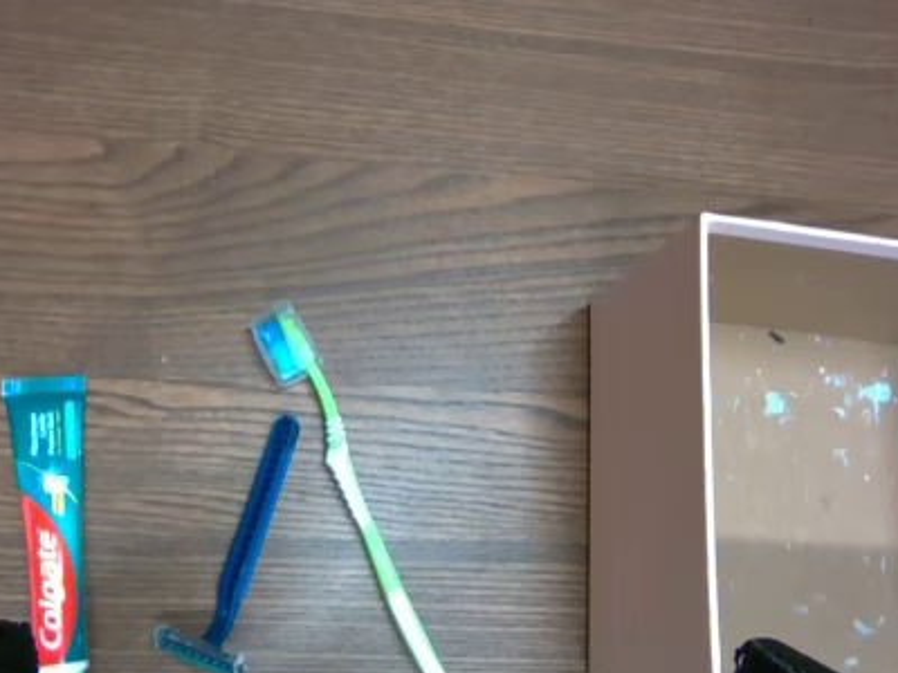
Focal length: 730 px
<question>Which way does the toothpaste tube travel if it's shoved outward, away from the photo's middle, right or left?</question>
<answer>left</answer>
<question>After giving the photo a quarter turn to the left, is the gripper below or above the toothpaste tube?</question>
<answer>above</answer>
